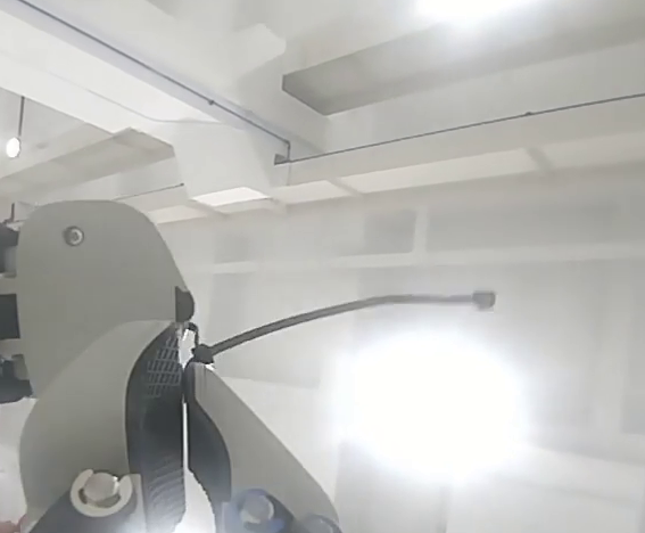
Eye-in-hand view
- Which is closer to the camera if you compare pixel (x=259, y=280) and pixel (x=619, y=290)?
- Pixel (x=619, y=290)
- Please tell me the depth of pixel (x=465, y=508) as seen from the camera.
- Approximately 579 centimetres
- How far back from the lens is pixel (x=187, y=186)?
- Approximately 685 centimetres
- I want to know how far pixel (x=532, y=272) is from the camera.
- Approximately 634 centimetres
